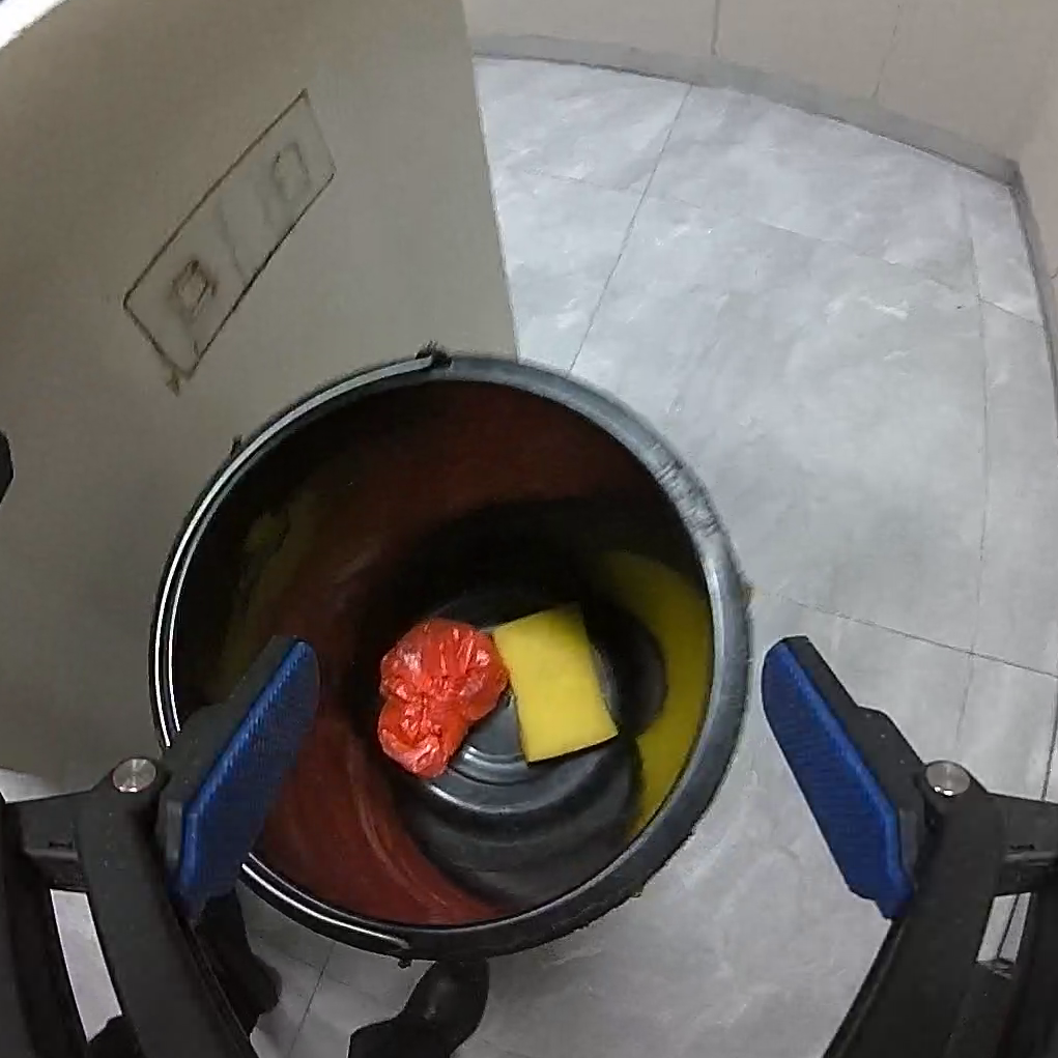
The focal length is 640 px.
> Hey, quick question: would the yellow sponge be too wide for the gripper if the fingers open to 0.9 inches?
Yep.
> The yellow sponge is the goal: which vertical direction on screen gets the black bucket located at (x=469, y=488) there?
Down.
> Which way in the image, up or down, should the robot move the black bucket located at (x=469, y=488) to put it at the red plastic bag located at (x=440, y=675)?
Down.
